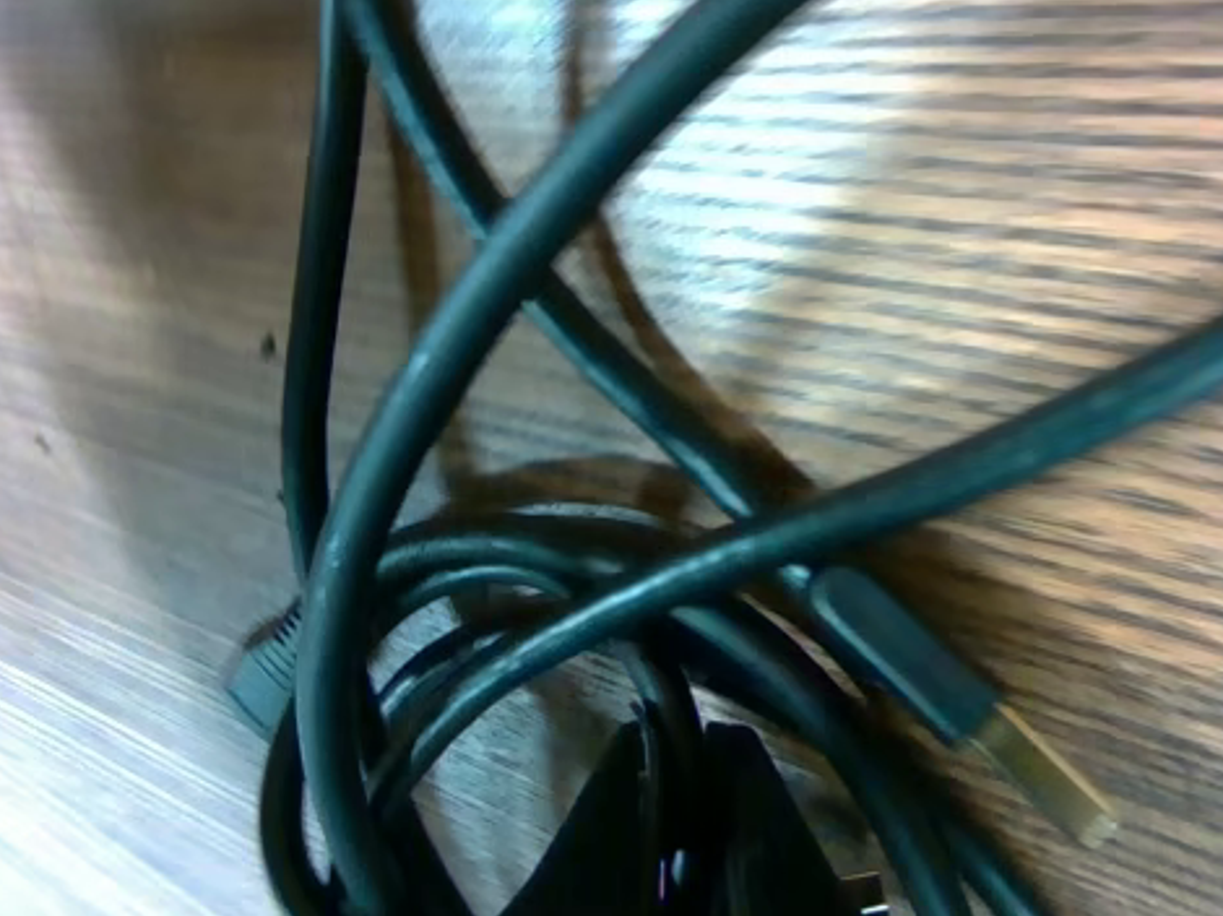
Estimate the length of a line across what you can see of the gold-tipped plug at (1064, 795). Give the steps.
True size ≈ 1.7 cm
Endpoints: (990, 721), (1108, 839)
Apparent size = √((1108 - 990)² + (839 - 721)²) = 167 px
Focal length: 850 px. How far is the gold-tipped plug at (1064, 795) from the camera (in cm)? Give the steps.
Depth = focal length · true size / apparent size = 850 · 1.7 / 167 = 8.7 cm
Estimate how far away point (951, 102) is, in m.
0.07
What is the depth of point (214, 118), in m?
0.12
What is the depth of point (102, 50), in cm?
12.6
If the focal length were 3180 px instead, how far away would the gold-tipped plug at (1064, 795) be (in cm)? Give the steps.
Depth = focal length · true size / apparent size = 3180 · 1.7 / 167 = 32.4 cm
